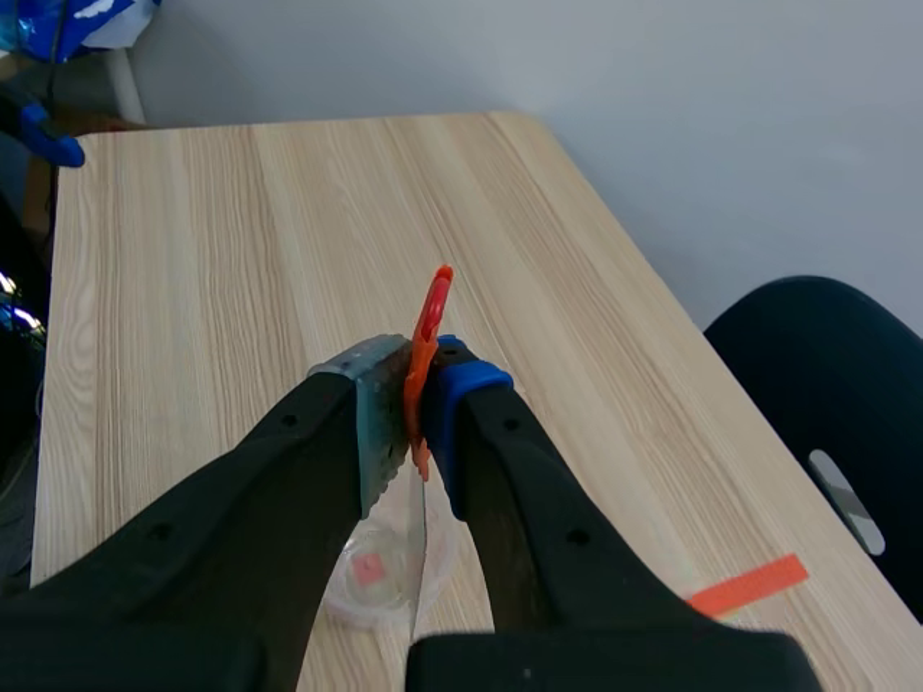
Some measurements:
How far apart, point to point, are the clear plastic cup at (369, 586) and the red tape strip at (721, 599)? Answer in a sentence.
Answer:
My estimate is 26.1 centimetres.
